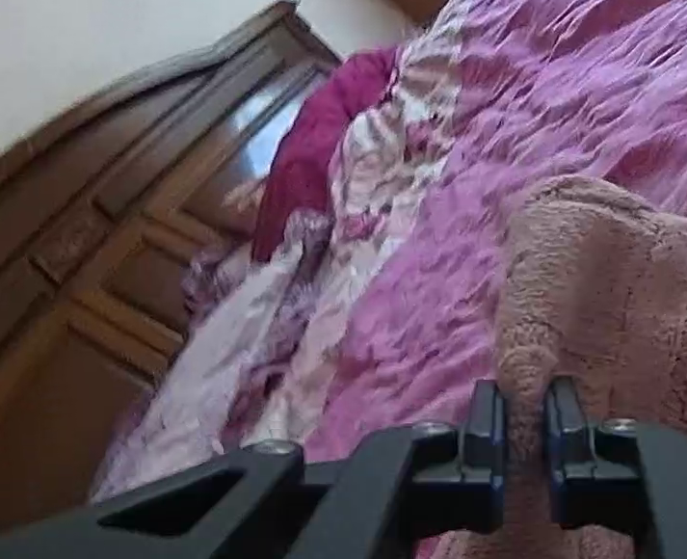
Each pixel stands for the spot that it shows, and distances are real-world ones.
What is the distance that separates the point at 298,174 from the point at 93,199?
0.547m

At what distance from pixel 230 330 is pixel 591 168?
1.976 feet

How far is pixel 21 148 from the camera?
1.414 m

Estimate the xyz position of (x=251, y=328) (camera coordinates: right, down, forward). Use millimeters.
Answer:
(-124, 65, 952)

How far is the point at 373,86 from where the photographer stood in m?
1.392

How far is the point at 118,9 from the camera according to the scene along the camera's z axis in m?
1.765

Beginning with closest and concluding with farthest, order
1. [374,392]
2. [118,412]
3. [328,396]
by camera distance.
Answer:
[374,392] < [328,396] < [118,412]

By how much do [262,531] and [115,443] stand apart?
1.084 m

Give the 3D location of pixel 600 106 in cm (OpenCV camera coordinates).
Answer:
(20.4, -14.0, 53.8)

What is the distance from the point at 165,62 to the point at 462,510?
1802mm

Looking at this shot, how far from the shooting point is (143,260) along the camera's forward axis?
1.395 meters

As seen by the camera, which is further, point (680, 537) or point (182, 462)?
point (182, 462)

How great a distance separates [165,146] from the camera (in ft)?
5.369

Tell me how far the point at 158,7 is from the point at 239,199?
2.601ft

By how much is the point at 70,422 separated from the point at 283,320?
48.5 cm

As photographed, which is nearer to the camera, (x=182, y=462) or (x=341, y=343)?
(x=341, y=343)

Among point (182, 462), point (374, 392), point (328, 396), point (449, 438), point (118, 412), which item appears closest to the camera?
point (449, 438)

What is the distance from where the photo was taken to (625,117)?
48.6cm

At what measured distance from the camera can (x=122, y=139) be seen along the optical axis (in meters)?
1.587

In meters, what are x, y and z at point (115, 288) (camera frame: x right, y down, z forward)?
(-0.446, 0.023, 1.345)

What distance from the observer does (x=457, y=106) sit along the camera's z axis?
96.3 cm

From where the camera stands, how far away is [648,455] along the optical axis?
0.281 ft

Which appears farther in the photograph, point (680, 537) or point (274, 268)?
point (274, 268)
